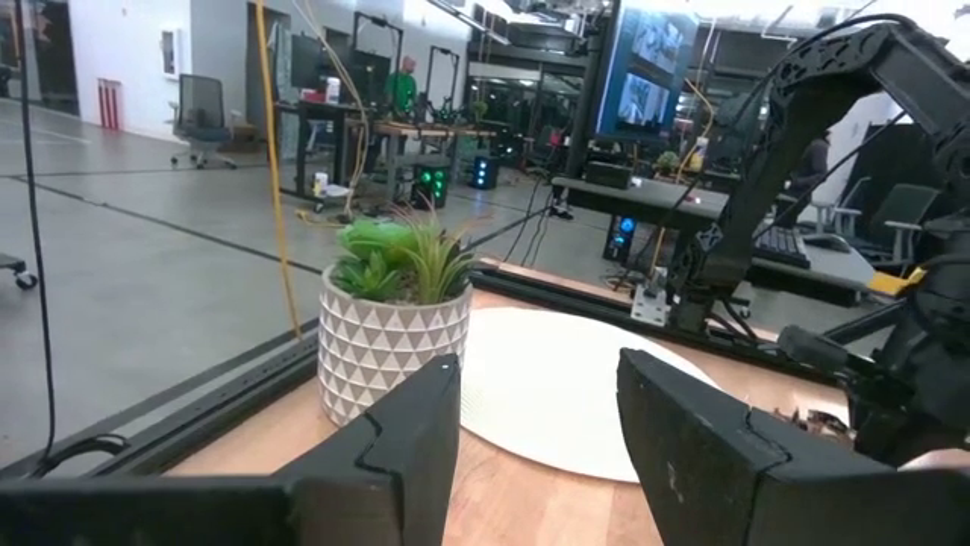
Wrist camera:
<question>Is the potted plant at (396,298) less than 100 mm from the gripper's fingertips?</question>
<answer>No</answer>
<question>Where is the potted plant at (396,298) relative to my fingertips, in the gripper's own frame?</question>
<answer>Left: 88 mm; down: 99 mm; forward: 283 mm</answer>
